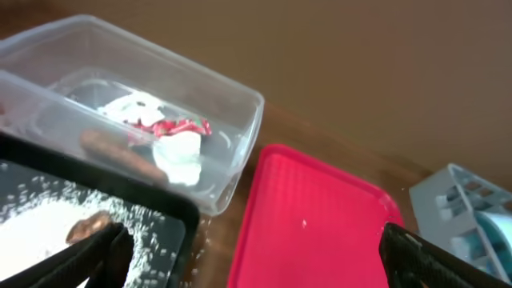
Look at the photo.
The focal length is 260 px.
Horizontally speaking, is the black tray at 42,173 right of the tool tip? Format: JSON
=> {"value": false}
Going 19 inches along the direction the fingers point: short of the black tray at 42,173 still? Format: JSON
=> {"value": false}
